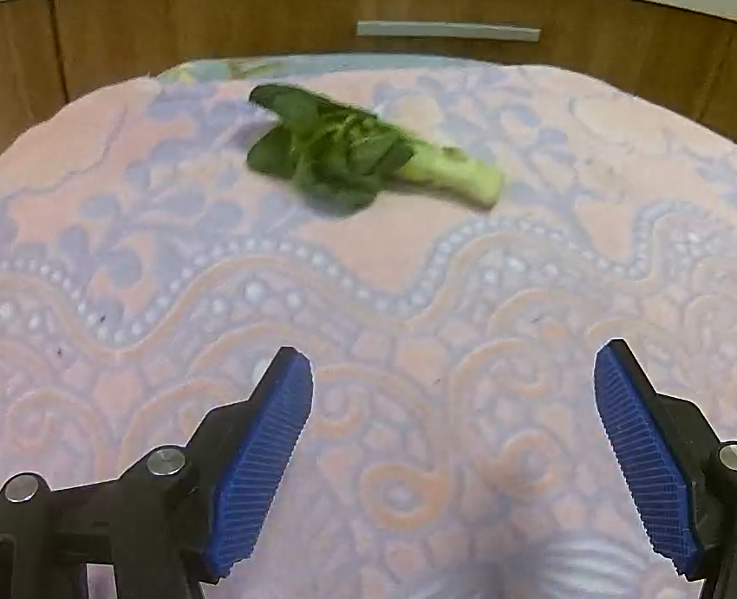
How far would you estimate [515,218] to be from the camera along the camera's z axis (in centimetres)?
22.0

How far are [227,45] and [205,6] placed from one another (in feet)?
0.112

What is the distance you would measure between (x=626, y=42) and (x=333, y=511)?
42.8 centimetres

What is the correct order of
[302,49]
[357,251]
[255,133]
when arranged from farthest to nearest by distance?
[302,49], [255,133], [357,251]

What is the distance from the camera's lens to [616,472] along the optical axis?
146 millimetres

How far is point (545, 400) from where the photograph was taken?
163mm

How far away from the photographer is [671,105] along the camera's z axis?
1.422 feet

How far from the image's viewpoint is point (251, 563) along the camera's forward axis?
12.7 cm

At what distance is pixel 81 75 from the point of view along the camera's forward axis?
332 mm

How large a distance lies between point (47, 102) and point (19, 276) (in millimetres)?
239

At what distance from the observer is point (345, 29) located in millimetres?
341

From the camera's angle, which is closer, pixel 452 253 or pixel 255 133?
pixel 452 253

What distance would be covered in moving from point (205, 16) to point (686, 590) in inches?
15.66

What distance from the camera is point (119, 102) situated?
0.243 meters

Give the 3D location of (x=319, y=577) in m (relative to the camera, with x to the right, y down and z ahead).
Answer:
(-0.015, 0.073, 0.125)

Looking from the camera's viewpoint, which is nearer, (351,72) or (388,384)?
(388,384)

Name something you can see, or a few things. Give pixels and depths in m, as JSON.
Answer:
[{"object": "green bok choy stalk", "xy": [369, 159], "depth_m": 0.208}]

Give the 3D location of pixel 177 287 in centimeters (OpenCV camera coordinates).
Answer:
(-6.9, -0.3, 18.4)
